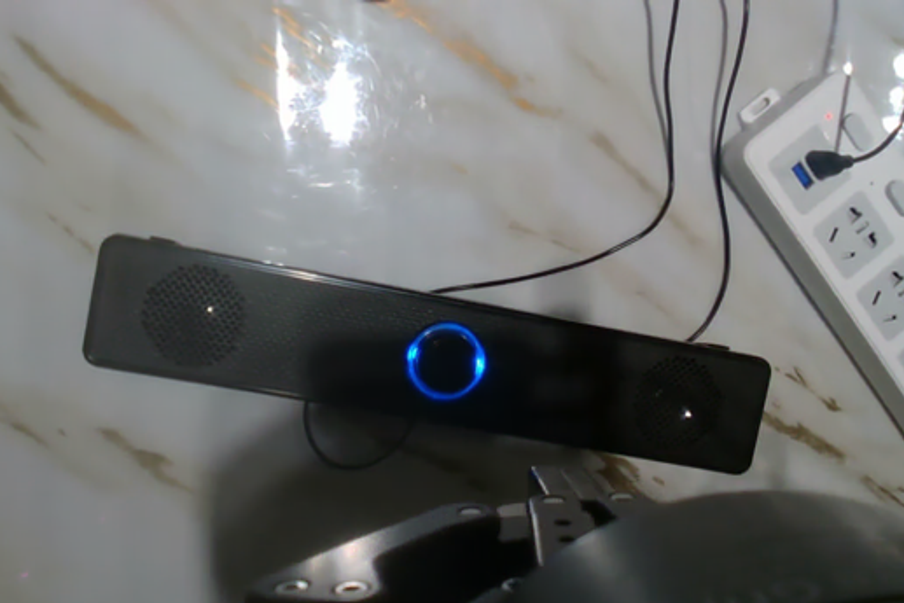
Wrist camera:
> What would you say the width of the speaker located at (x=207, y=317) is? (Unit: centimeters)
Probably around 5.8 centimeters.
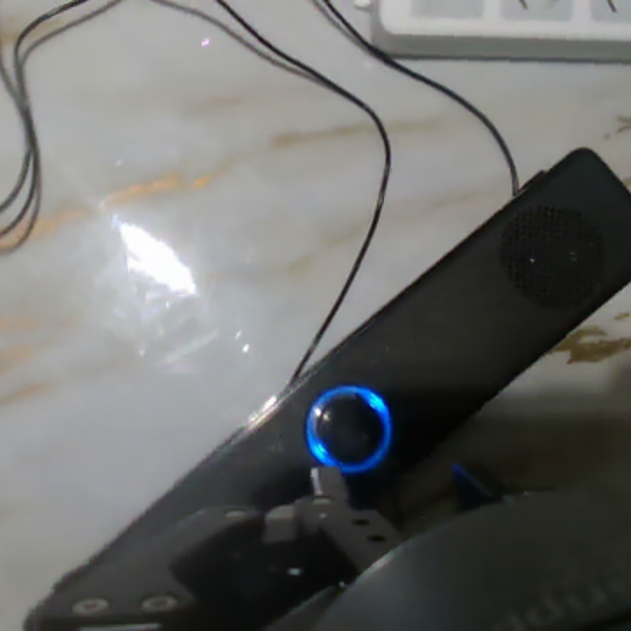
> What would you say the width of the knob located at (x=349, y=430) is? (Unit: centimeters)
Probably around 3.5 centimeters.
